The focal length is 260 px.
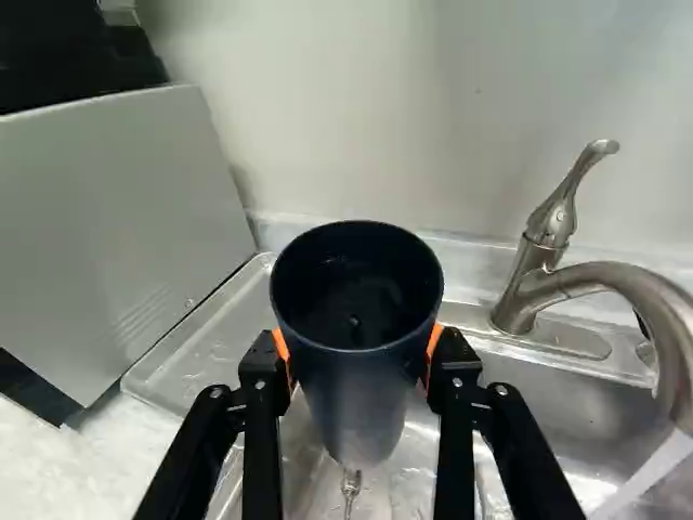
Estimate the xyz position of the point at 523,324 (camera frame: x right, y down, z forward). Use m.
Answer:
(0.230, 0.074, 0.356)

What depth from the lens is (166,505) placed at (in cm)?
7.8

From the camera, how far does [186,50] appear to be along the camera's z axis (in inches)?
16.13

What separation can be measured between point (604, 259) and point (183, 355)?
2.114 feet

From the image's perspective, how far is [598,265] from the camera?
21.7 centimetres

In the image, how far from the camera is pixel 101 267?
29.4cm

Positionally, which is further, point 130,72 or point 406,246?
point 130,72

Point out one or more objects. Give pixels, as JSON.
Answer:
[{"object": "dark cup", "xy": [355, 314]}]

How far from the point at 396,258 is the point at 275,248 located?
18.42 inches

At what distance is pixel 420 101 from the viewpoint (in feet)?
1.159

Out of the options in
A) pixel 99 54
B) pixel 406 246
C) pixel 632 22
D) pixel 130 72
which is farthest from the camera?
pixel 130 72

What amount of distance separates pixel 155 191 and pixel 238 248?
0.573 ft

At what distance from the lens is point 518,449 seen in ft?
0.310

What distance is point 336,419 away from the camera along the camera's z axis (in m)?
0.129

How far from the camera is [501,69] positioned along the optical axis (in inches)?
12.09

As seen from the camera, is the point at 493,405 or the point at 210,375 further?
the point at 210,375

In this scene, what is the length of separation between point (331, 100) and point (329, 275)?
0.348 meters

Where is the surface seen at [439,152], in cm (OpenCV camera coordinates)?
(12.2, -17.6, 38.4)
